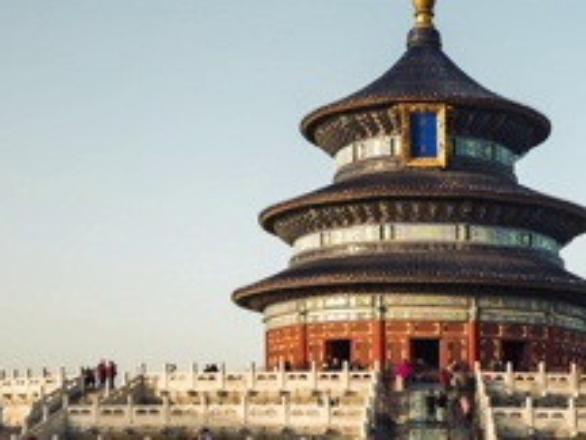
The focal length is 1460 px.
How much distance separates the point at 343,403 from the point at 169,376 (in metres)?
8.07

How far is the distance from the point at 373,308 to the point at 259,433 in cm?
1981

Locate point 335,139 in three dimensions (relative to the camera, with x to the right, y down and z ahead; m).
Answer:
(2.00, -3.76, 68.82)

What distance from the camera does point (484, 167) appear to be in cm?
6525

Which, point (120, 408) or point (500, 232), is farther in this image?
point (500, 232)

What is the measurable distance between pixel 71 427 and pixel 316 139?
30.8m

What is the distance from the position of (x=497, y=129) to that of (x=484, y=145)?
0.96 m

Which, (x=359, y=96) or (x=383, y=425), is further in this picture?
(x=359, y=96)

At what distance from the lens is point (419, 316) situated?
193 feet

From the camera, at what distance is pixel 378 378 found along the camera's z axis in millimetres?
42821

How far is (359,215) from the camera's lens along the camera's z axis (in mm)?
62795

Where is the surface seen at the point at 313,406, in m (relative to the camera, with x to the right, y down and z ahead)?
(0.57, 5.16, 40.51)

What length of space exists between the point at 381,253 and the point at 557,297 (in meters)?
7.62

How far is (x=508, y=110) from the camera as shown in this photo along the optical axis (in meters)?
64.5

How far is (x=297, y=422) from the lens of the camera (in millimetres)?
40317

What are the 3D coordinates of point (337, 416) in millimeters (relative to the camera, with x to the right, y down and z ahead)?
(1247, 5447, 40345)

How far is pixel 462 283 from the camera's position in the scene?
57990 millimetres

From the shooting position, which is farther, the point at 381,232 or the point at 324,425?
the point at 381,232

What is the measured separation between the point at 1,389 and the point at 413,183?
19.3 m

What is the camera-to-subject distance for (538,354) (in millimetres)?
59599

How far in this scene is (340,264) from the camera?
199 ft
